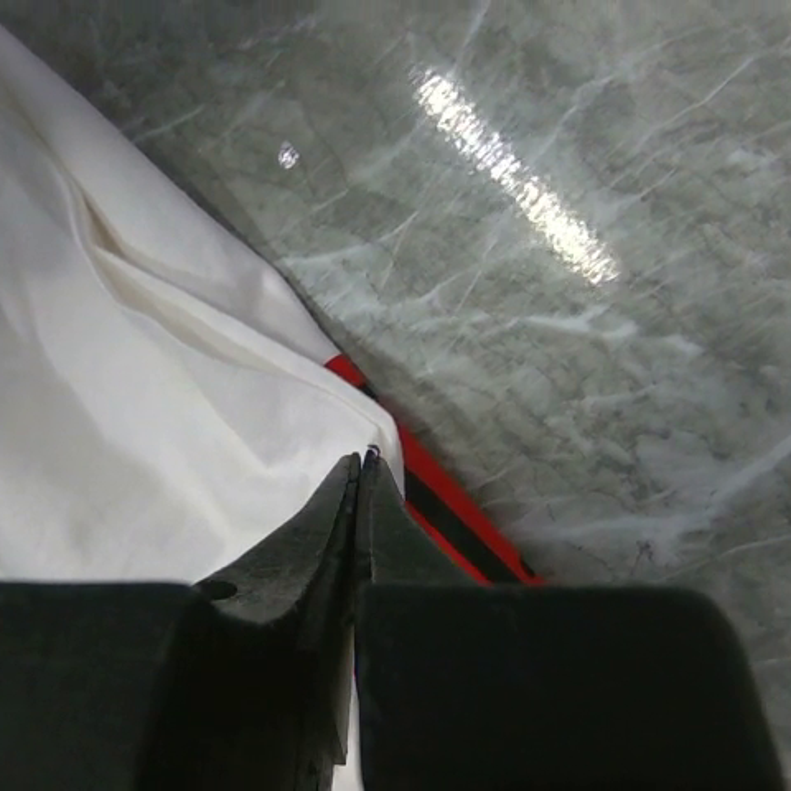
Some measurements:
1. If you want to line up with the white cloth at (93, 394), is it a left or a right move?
Left
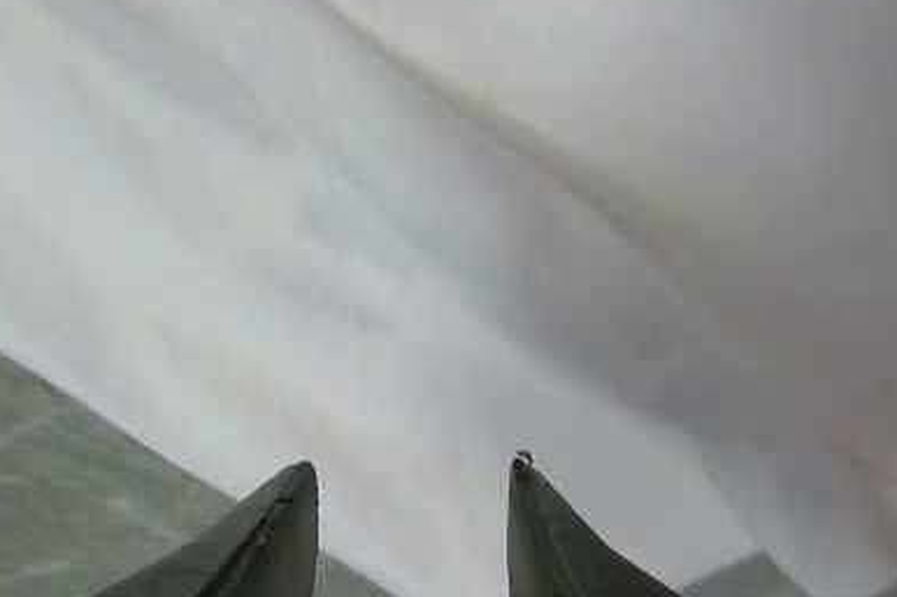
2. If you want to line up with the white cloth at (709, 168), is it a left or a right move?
Right
